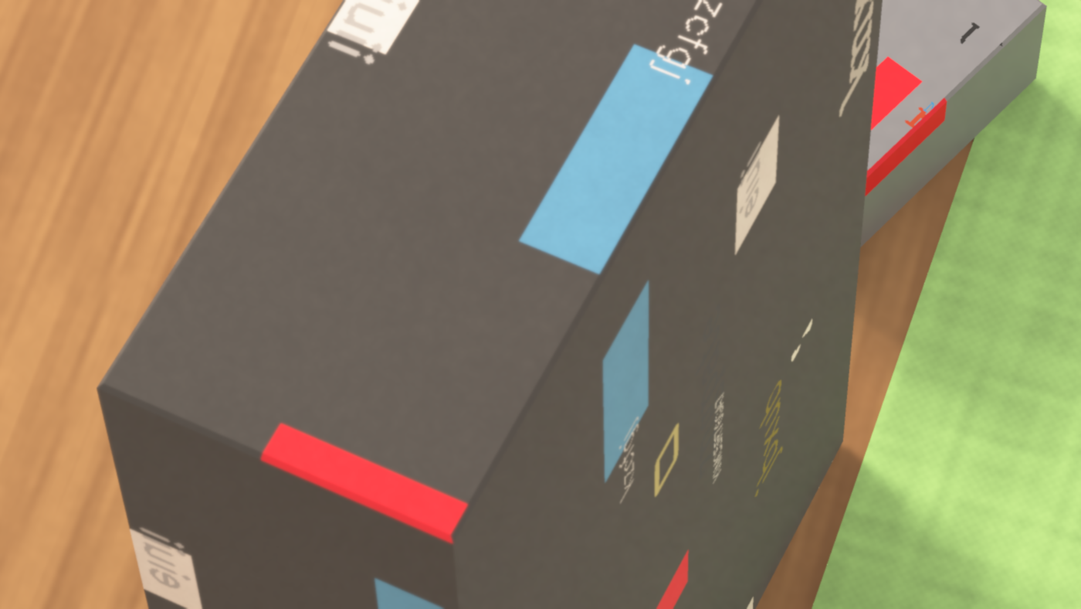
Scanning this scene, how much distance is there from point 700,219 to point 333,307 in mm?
75

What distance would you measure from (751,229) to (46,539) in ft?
0.729

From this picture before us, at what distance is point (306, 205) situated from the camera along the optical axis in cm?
60.8

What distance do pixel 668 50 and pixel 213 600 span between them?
4.53 inches

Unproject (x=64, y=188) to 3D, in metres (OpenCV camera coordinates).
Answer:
(-0.106, -0.026, 0.890)

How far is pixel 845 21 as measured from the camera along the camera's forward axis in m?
0.690

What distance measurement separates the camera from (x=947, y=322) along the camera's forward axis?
0.867m

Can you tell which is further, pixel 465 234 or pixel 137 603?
pixel 137 603

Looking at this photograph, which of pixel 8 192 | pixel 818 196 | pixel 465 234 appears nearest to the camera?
pixel 465 234

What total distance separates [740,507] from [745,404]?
40mm

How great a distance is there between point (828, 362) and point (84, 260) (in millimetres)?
179

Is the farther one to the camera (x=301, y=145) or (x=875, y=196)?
(x=875, y=196)

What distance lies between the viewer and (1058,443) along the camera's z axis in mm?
851

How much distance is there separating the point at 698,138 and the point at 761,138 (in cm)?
4.4

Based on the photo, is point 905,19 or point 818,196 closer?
point 818,196

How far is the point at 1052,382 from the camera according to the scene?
859 mm

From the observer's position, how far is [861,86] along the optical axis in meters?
0.725

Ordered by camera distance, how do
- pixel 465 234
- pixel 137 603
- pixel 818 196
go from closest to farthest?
1. pixel 465 234
2. pixel 818 196
3. pixel 137 603

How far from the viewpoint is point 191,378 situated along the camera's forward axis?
0.593 meters

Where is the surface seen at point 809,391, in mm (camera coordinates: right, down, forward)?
(54, 17, 793)

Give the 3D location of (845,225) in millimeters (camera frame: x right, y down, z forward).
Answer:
(58, -15, 762)

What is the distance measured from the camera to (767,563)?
0.824 metres

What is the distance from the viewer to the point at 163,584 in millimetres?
645
